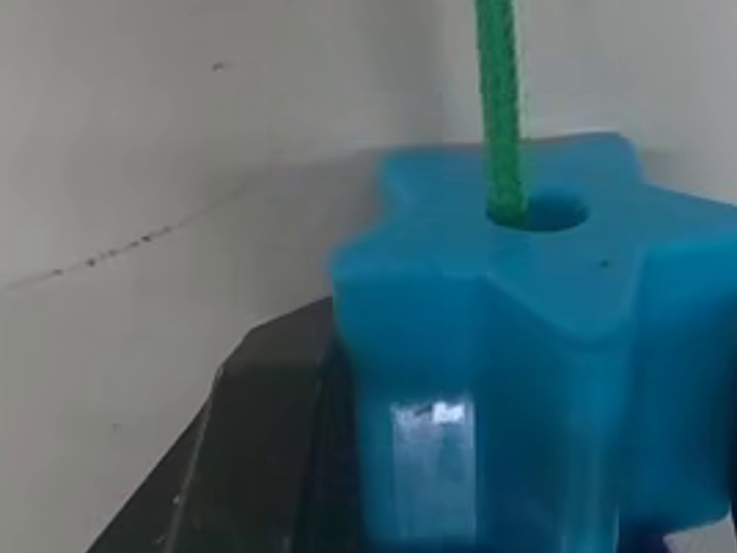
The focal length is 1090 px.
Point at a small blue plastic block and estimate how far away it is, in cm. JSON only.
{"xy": [543, 364], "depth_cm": 7.5}
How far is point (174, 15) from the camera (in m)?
0.093
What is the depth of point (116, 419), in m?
0.111
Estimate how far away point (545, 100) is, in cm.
9.9
